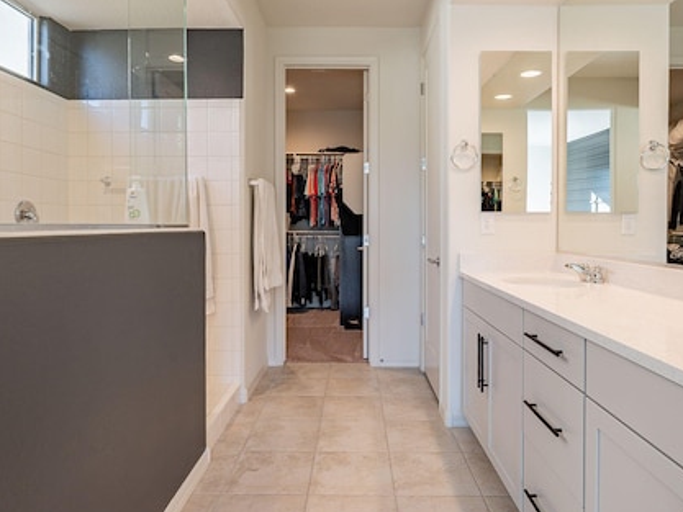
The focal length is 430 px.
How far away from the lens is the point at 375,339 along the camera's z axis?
3.43 m

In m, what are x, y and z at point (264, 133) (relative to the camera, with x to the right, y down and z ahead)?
(-0.58, -0.92, 3.14)

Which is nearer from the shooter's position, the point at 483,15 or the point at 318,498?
the point at 318,498

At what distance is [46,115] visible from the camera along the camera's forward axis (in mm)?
1653

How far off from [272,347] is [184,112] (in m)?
2.04

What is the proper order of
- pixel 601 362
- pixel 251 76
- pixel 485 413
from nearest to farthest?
pixel 601 362, pixel 485 413, pixel 251 76

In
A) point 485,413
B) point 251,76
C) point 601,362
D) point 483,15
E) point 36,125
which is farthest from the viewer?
point 251,76

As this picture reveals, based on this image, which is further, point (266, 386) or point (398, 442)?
point (266, 386)

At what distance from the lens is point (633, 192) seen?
1.81 metres

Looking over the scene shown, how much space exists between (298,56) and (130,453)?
112 inches

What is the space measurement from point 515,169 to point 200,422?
2.05 meters

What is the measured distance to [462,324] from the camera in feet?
7.81

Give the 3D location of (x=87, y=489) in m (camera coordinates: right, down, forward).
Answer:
(-0.66, 0.61, 1.13)

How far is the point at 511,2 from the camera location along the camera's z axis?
2.27 metres

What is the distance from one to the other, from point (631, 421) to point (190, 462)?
5.31ft

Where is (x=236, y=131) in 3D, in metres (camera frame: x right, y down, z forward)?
(-0.65, -0.77, 2.56)

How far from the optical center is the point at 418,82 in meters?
3.25

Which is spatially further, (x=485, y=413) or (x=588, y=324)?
(x=485, y=413)

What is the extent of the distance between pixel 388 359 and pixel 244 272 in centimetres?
143

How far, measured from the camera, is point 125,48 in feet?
6.12

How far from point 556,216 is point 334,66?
1.94m

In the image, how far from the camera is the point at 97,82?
72.6 inches

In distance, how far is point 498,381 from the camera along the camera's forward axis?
181cm
